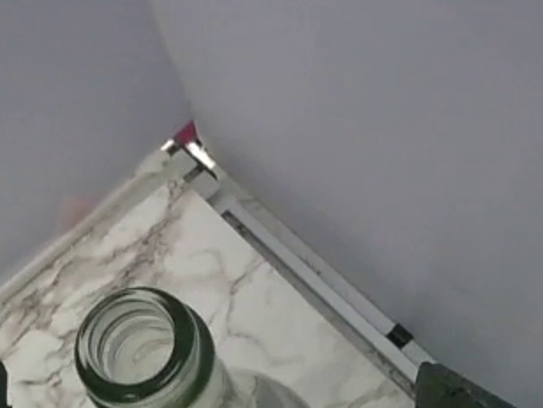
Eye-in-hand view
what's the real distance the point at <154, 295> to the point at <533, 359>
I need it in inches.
Looks like 11 in.
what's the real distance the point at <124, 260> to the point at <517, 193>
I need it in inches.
Looks like 12 in.
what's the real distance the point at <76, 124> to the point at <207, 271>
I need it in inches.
Looks like 5 in.
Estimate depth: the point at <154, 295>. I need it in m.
Somewhere near 0.16 m.
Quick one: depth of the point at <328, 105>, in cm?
Roughly 36 cm from the viewpoint.
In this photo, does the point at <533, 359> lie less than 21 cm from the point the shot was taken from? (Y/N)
N
